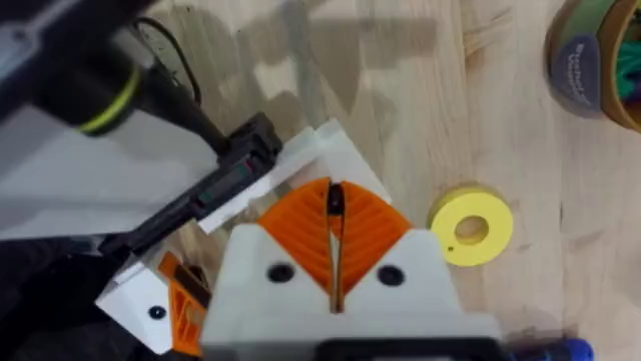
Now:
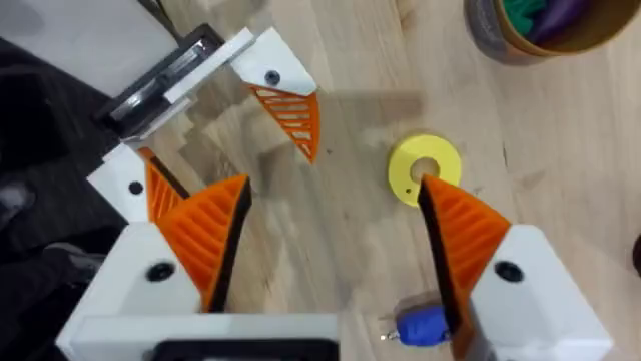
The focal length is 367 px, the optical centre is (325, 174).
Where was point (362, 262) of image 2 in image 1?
hidden
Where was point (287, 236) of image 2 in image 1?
hidden
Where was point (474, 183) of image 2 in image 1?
[522, 240]
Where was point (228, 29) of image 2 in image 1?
[257, 58]
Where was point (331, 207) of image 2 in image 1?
hidden
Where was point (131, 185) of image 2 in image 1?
[152, 309]
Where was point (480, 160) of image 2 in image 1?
[532, 218]
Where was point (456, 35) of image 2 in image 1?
[529, 80]
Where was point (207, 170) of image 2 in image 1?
hidden
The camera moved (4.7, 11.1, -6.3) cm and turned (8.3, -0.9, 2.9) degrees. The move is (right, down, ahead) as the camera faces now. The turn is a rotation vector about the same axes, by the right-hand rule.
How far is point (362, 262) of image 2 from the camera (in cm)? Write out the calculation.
Match in image 1: hidden, so can't triangulate
Depth ≈ 47.8 cm
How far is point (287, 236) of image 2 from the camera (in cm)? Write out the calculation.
Match in image 1: hidden, so can't triangulate
Depth ≈ 47.0 cm
